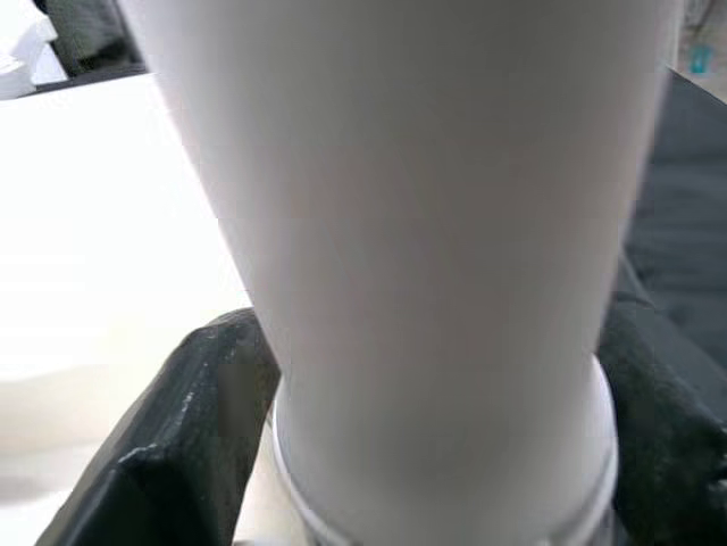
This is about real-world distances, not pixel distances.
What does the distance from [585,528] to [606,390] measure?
0.061 feet

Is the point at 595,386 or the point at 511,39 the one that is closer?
the point at 511,39

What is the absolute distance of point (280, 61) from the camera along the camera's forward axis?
1.66 inches

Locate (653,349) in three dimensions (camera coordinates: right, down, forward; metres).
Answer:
(0.039, 0.011, 0.061)

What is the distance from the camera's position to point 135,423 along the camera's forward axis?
57mm

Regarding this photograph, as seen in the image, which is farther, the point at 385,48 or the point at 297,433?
the point at 297,433

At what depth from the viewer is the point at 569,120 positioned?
4.5cm

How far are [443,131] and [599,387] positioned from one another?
0.133ft

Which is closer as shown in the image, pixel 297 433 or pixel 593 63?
pixel 593 63

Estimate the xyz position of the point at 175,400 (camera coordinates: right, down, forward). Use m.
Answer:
(-0.025, 0.017, 0.060)

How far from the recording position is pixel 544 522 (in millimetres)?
61

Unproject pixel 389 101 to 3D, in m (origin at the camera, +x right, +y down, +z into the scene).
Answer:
(0.002, -0.017, 0.045)

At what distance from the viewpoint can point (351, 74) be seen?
0.141ft

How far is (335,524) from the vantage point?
6.5 centimetres

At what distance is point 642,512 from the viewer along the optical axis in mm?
63

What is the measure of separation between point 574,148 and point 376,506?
5.0cm

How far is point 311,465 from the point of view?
0.07 meters

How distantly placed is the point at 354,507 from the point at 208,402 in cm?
2.5

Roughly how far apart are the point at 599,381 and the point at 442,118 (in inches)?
1.62

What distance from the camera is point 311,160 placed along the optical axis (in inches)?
1.81
